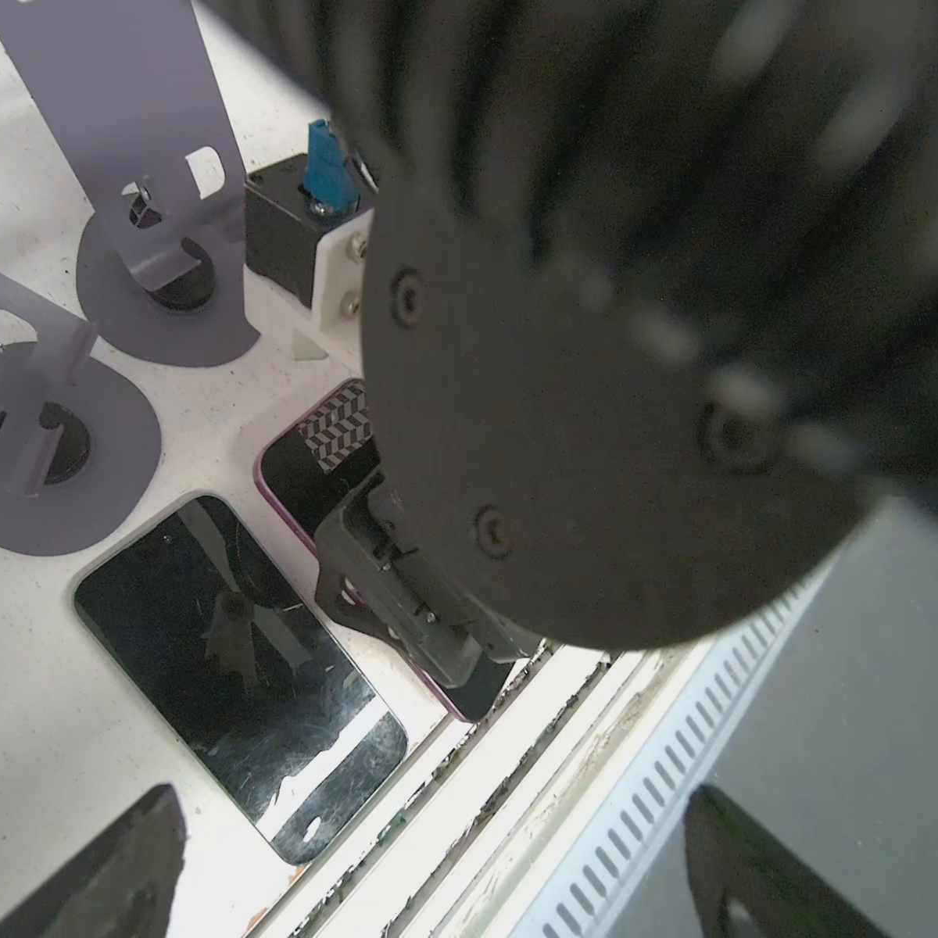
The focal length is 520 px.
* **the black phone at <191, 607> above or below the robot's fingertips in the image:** above
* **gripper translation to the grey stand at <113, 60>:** 9.3cm left / 12.9cm up / 14.1cm forward
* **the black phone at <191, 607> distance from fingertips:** 16.5cm
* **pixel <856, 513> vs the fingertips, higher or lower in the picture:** higher
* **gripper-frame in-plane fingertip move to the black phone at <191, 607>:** 9.6cm left / 5.4cm down
